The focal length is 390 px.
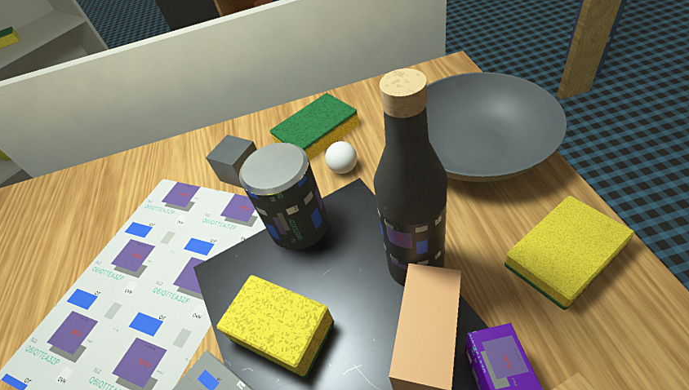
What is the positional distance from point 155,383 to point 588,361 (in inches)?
15.95

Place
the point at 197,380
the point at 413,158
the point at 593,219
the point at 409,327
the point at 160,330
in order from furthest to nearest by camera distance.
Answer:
the point at 160,330
the point at 593,219
the point at 197,380
the point at 409,327
the point at 413,158

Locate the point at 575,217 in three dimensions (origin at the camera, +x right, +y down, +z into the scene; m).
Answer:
(0.237, 0.023, 0.398)

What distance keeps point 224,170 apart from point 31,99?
40.2 centimetres

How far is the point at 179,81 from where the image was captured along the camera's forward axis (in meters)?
0.69

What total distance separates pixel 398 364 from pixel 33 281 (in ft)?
1.60

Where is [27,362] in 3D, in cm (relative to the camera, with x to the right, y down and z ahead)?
(-35.0, 18.5, 42.9)

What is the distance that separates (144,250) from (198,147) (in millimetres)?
194

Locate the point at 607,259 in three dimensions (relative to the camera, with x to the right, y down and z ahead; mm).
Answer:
(247, 61, 364)

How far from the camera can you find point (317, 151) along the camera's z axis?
1.824ft

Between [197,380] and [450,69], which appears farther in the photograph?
[450,69]

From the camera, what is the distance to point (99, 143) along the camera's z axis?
0.74 metres

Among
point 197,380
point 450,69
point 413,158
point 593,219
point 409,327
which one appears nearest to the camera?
point 413,158

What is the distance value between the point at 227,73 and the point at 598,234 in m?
0.62

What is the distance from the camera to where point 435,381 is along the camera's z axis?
295mm

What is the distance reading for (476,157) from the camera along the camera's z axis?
50.2 cm

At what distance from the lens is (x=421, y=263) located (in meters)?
0.36

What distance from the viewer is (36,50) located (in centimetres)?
155.0

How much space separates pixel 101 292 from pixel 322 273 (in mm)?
274

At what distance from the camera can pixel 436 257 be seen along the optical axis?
36.7cm

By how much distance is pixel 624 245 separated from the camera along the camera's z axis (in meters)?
0.38

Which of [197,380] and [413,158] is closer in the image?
[413,158]
